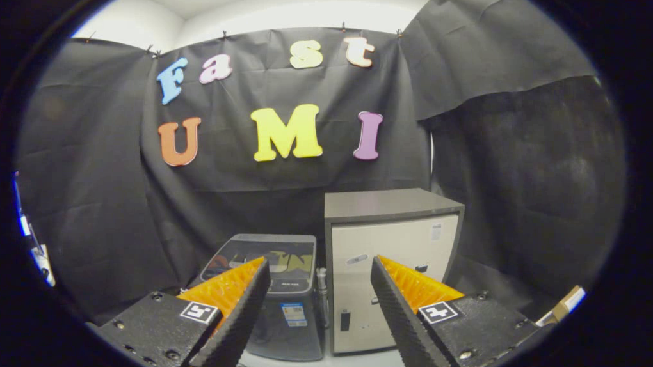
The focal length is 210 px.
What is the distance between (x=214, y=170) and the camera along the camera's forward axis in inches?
40.26

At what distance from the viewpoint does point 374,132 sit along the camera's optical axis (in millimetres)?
1067

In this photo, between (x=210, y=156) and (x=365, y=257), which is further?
(x=210, y=156)

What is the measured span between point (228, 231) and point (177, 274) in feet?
2.035

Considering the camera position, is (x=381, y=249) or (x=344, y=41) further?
(x=344, y=41)

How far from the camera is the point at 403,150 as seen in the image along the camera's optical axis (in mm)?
1059

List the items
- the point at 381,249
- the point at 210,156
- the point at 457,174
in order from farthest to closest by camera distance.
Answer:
the point at 210,156 > the point at 457,174 > the point at 381,249

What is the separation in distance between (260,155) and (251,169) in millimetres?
101

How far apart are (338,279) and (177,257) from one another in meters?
1.200

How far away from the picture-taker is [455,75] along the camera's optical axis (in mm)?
633

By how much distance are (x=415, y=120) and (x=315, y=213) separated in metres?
0.816

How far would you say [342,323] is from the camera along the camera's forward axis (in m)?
0.534

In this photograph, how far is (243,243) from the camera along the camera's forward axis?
0.761 m

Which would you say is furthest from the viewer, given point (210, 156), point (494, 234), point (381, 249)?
point (210, 156)

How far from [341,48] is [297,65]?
31.0 cm

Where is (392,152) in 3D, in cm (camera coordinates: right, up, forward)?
(36.4, 19.4, 108.1)

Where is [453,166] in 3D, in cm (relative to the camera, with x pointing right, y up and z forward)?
(61.6, 9.1, 86.0)

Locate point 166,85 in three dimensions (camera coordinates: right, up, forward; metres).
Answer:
(-1.042, 0.728, 0.867)

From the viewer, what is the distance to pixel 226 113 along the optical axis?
3.190ft

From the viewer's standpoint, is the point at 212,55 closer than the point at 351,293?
No

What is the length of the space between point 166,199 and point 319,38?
150.8 centimetres

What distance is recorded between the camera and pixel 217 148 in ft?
3.290

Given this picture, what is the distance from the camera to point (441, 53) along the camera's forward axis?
65.8 cm
